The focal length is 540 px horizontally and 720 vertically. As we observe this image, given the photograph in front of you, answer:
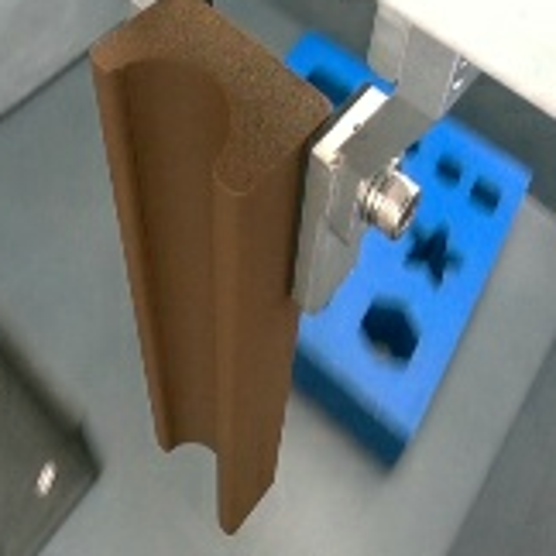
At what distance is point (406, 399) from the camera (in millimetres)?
374

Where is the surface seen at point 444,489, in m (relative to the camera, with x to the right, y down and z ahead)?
(0.121, 0.117, 0.403)

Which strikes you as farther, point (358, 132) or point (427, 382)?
point (427, 382)

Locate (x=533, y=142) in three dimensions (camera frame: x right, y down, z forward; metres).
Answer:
(0.233, -0.093, 0.521)

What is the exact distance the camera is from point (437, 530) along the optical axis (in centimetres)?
38.9

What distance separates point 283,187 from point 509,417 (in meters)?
0.383

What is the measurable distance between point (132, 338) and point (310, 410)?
149 millimetres

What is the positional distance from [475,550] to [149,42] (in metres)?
0.342

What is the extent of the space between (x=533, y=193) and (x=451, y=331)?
19.8 cm

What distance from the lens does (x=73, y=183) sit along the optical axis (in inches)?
19.27

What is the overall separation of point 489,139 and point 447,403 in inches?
8.61

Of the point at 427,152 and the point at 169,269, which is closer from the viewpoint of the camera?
the point at 169,269

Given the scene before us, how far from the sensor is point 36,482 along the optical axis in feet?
1.181

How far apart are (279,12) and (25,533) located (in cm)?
49.4

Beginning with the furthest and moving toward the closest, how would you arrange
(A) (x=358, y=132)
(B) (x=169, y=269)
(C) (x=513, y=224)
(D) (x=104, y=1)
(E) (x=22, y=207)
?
(D) (x=104, y=1) → (C) (x=513, y=224) → (E) (x=22, y=207) → (B) (x=169, y=269) → (A) (x=358, y=132)

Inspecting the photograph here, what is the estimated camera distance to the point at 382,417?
14.52 inches

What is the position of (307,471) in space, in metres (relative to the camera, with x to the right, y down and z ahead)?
(0.021, 0.108, 0.396)

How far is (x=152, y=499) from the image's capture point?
0.373 metres

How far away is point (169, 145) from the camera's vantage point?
13.4 centimetres

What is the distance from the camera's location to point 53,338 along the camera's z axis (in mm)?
418

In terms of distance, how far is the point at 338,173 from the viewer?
106 millimetres

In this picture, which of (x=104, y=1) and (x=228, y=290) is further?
(x=104, y=1)

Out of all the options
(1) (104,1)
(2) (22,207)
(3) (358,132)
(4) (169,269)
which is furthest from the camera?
(1) (104,1)
